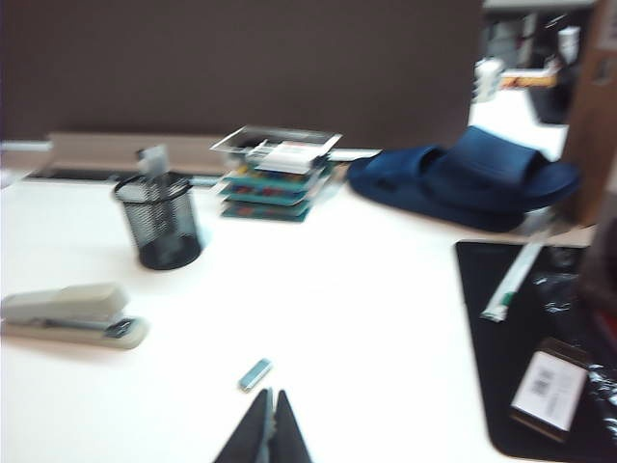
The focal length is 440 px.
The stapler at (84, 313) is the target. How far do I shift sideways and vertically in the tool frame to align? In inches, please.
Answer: 8.6 left, then 8.2 down
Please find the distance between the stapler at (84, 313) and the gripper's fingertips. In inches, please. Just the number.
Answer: 15.5
